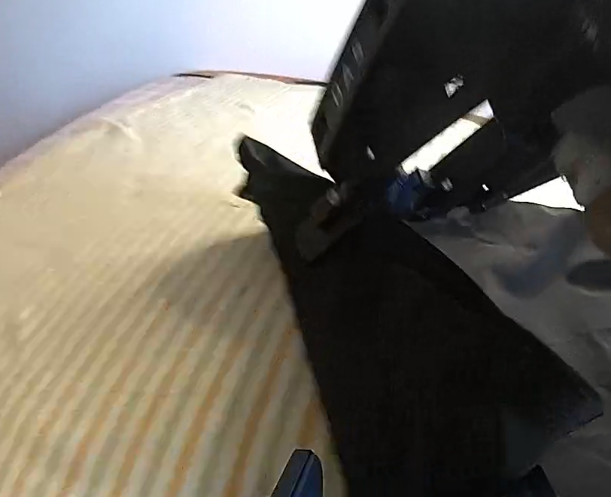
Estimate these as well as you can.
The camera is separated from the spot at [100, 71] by 0.652 metres.
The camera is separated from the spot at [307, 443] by 0.143 metres.
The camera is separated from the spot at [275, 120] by 0.413 metres.
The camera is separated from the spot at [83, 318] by 0.183 metres.
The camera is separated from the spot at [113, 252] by 0.224 metres.
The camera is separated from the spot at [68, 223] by 0.243 metres.
